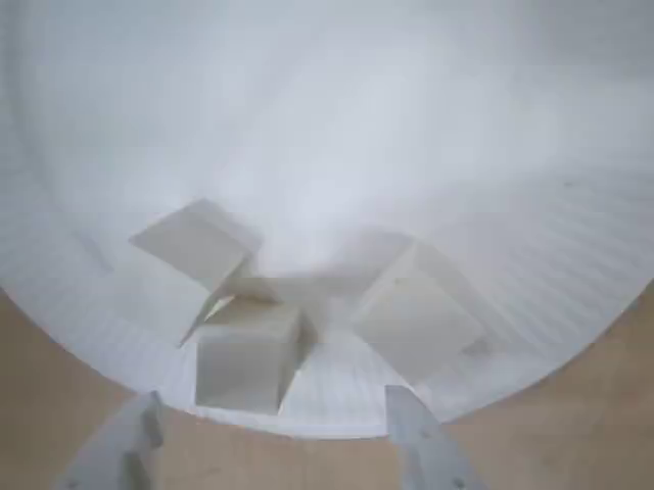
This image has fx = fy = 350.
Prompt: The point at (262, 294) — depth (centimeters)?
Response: 11.9 cm

